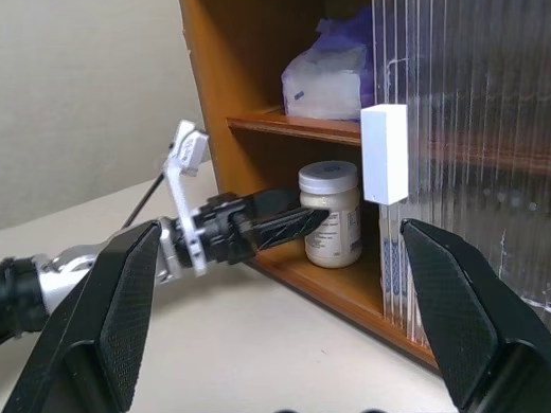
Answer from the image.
In this image, the depth of the surface at x=350, y=359 is roughly 31.8 cm.
From the camera's viewpoint, the farther of the surface at x=395, y=201 and the surface at x=51, y=37 is the surface at x=51, y=37.
The distance from the camera to the surface at x=141, y=319 is 8.7 cm.
Checking the surface at x=441, y=185 against the surface at x=203, y=104, the farther from the camera turns out to be the surface at x=203, y=104.
The distance from the camera to the surface at x=224, y=140 is 41.2 cm.
